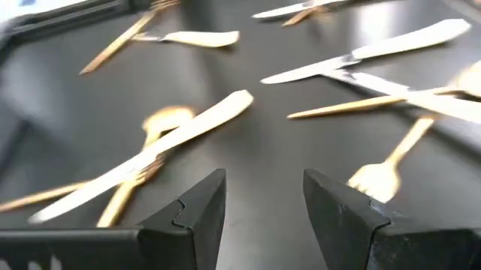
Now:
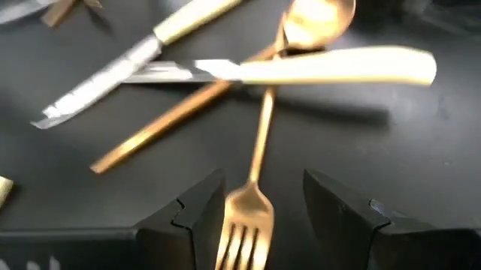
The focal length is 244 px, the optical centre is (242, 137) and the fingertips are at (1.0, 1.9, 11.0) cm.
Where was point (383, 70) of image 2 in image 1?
out of view
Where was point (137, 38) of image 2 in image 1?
[339, 51]
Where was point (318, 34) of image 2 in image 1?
out of view
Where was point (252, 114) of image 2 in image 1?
[402, 127]
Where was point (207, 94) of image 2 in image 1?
[374, 101]
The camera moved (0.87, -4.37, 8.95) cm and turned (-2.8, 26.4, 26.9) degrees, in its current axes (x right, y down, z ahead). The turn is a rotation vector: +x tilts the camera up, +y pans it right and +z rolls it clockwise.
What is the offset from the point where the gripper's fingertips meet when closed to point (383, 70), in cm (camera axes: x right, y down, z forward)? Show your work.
Same point in image 1: out of view, so can't triangulate
Depth by eye ≈ 14.0 cm
Right of the camera = (x − centre x) × depth / focal length = (383 − 242) × 14.0 / 244 = 8.1 cm
Down from the camera = (y − centre y) × depth / focal length = (70 − 137) × 14.0 / 244 = -3.8 cm
From the fingertips = (right, down, depth) − fingertips = (8.1, -3.8, 14.0) − (1.0, 1.9, 11.0) = (7.1, -5.7, 3.0) cm
Would the fingertips close on that exact spot? no
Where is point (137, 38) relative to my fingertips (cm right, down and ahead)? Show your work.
Same point in image 1: (339, 51)
Lens distortion: small
With the camera's turn undone = (339, 51) rotated by (2.8, -26.4, -26.9) degrees = (176, 32)
Parallax in x = 176 − 137 = 39 px
Pixels from centre = 176 − 242 = -66 px
Depth = (focal length × move right − pixels from centre × move ahead) / parallax = (244 × 0.87 − (-66) × 8.95) / 39 = (212.28 − (-590.7)) / 39 = 802.98 / 39 = 20.6 cm
Right of the camera = (x − centre x) × depth / focal length = (137 − 242) × 20.6 / 244 = -8.9 cm
Down from the camera = (y − centre y) × depth / focal length = (38 − 137) × 20.6 / 244 = -8.4 cm
From the fingertips = (right, down, depth) − fingertips = (-8.9, -8.4, 20.6) − (1.0, 1.9, 11.0) = (-9.9, -10.3, 9.6) cm
Would the fingertips close on that exact spot? no
